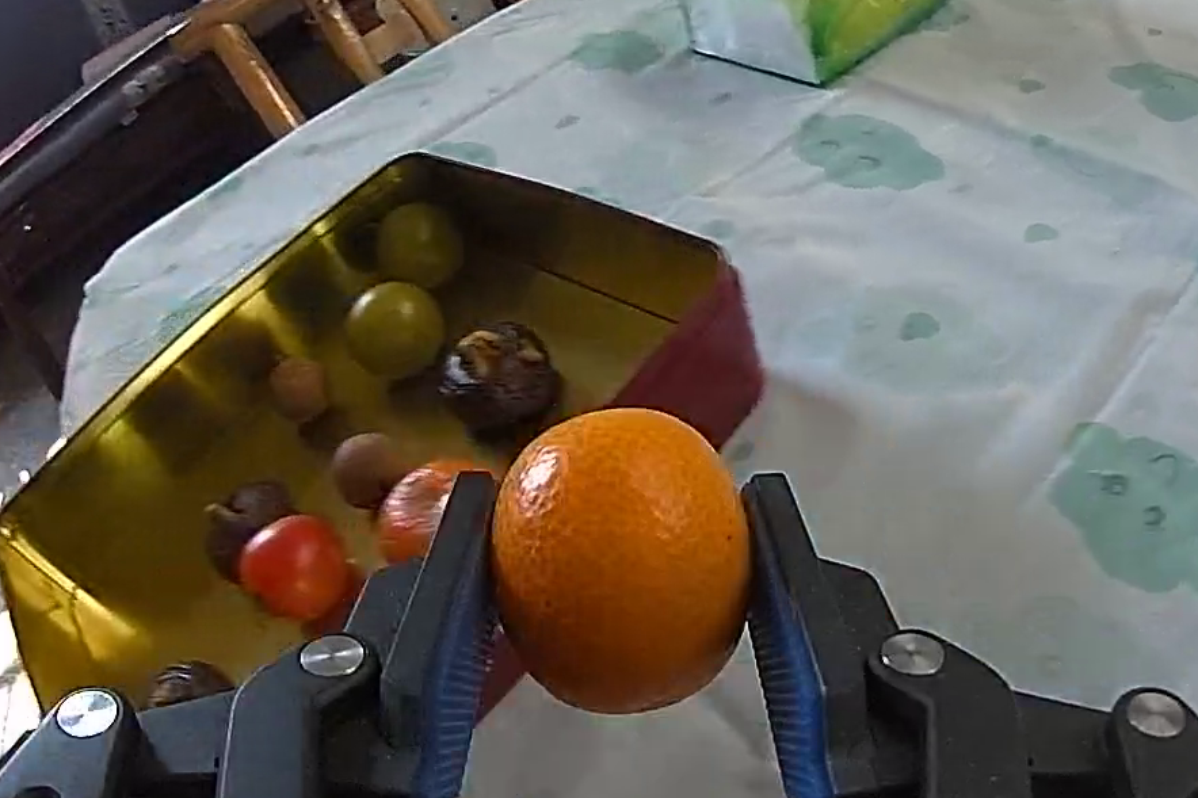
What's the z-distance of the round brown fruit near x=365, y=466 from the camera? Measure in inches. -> It's 9.9 inches away.
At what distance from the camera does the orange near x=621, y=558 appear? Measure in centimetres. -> Close to 9.7 centimetres.
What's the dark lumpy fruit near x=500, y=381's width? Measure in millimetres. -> Roughly 37 millimetres.
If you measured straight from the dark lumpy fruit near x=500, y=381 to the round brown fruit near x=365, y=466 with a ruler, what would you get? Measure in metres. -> Around 0.052 metres, point to point.
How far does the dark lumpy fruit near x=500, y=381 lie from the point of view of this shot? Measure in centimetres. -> I'd say 26.2 centimetres.
